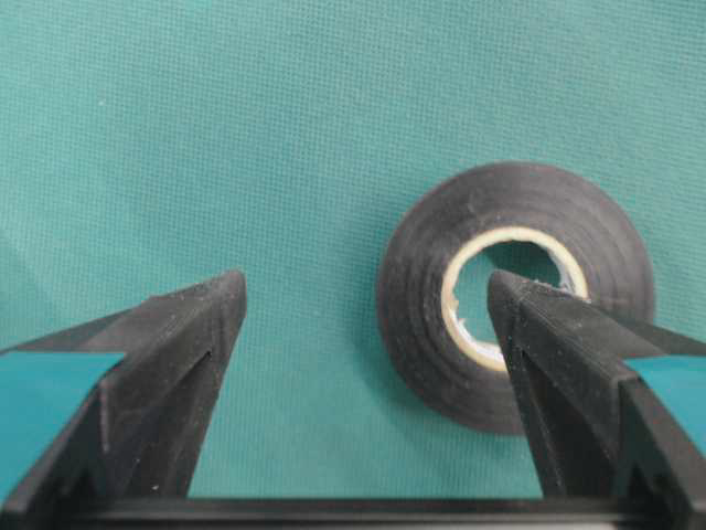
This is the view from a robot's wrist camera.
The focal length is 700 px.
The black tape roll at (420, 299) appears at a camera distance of 182 millimeters.
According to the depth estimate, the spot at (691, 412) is 89 millimeters from the camera.
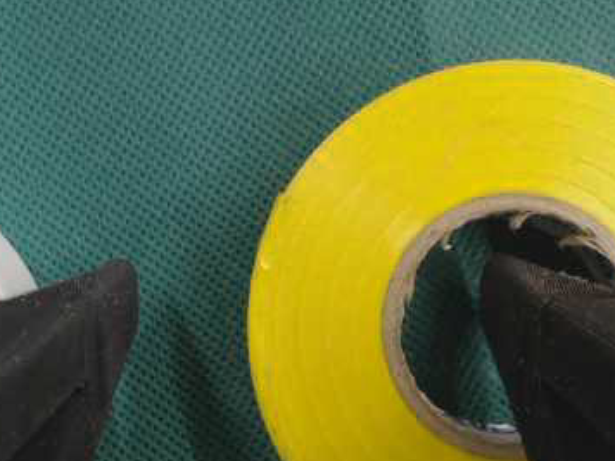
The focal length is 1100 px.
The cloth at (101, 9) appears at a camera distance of 169 millimeters.
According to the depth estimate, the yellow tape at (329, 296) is 147 millimeters from the camera.
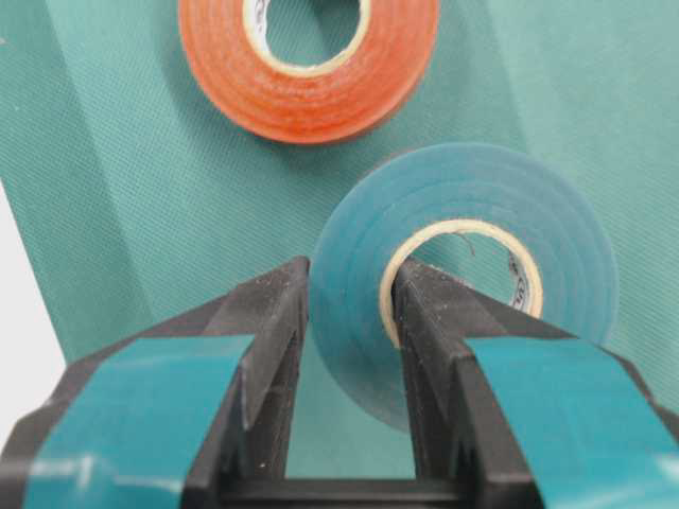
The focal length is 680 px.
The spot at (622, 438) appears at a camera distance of 69 millimeters.
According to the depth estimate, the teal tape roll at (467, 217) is 147 millimeters from the camera.
